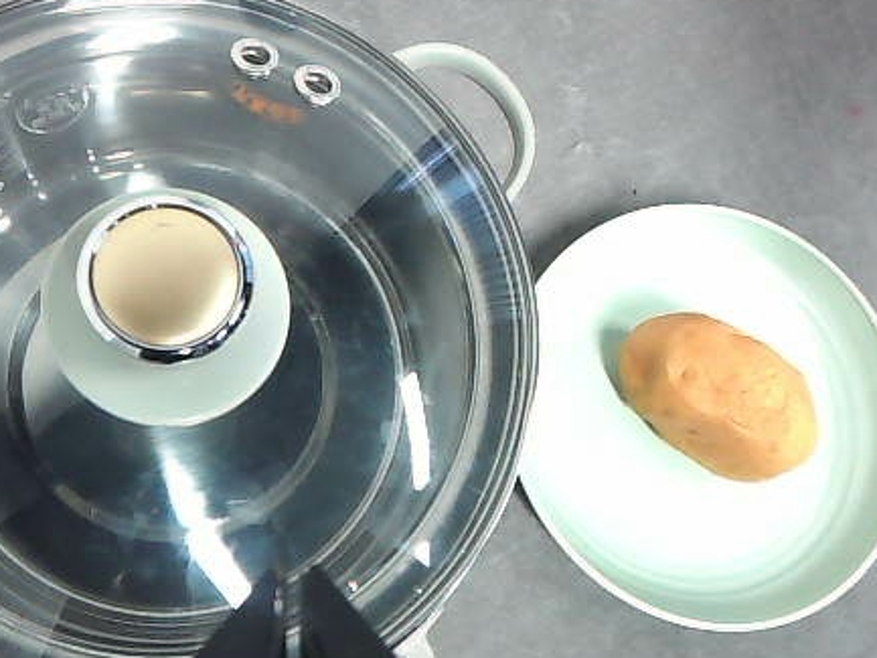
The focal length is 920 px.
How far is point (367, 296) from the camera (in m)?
0.404
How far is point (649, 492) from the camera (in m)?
0.453
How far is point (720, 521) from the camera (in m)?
0.454
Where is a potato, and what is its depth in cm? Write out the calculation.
Position in the image: (713, 389)
Edges: (683, 449), (756, 340)
Span in the image = sqrt((756 - 683)^2 + (449 - 340)^2) = 131 px
True span: about 6.0 cm
Depth = focal length * true span / span in the image = 920 * 6.0 / 131 = 42.1 cm
